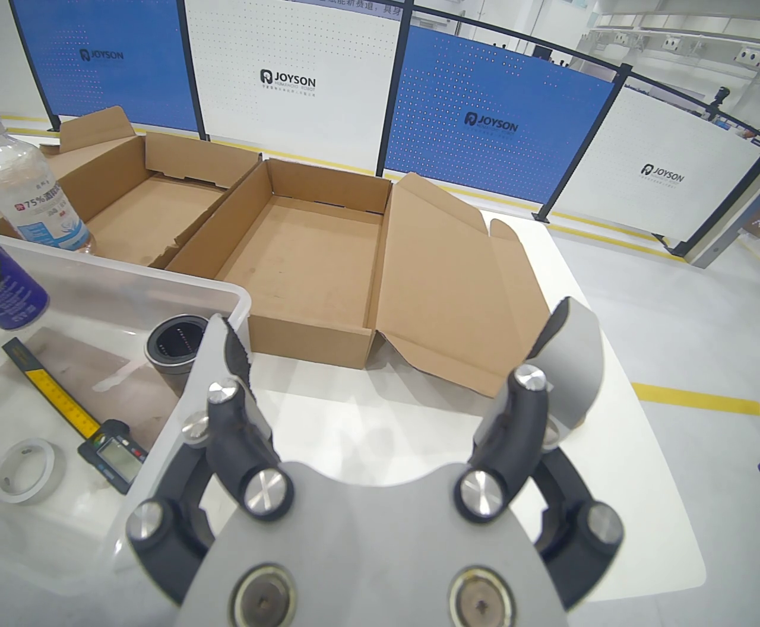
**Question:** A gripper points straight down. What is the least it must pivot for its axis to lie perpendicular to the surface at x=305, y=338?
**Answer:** 86°

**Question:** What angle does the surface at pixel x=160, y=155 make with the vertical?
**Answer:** 23°

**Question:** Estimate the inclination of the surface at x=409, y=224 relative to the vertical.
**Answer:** 75°

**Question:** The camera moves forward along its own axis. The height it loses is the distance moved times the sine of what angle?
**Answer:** 50°

